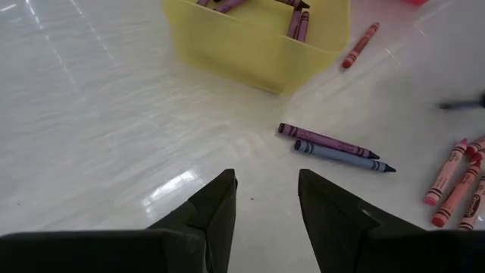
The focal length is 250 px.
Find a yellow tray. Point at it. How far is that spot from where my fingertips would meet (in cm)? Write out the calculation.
Where the fingertips would meet: pixel (267, 181), depth ≈ 11.0 cm
Yellow tray: pixel (250, 53), depth ≈ 18.0 cm
Forward = object depth - fingertip depth = 18.0 - 11.0 = 7.0 cm
Right of the fingertips ≈ -0.6 cm
Down from the fingertips ≈ -8.2 cm
Total distance = √(forward² + right² + down²) = √(7.0² + (-0.6)² + (-8.2)²) = 10.8 cm
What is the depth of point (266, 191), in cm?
18.2
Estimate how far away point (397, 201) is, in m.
0.205
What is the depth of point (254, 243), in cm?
16.6
